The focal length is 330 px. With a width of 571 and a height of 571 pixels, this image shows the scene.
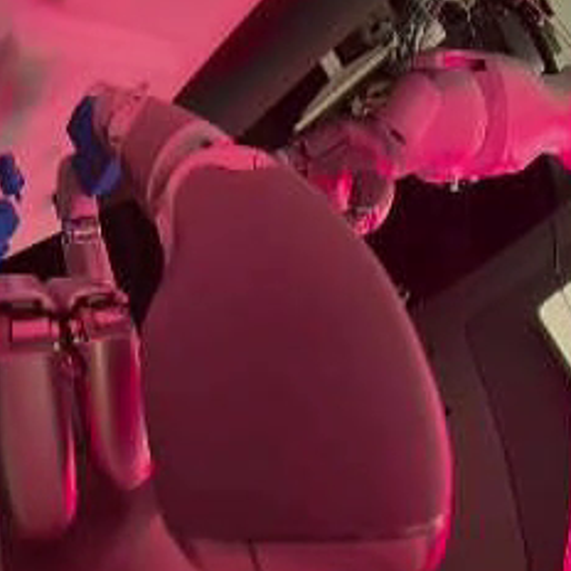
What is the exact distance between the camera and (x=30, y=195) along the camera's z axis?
0.569 ft

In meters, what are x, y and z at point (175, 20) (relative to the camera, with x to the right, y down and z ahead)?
(-0.049, -0.108, 0.140)

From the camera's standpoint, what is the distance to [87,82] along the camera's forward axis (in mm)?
128

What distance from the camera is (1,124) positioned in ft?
0.322

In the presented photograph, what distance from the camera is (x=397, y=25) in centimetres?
124.4

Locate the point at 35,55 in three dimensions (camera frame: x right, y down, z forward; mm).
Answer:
(-89, -71, 86)

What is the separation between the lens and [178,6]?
0.428ft

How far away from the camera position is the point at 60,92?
0.116 meters

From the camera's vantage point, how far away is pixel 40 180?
170 mm

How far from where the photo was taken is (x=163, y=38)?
0.476 ft

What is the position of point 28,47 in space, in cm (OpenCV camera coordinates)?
(-8.8, -7.0, 8.1)

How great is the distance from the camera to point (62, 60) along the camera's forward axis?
101mm
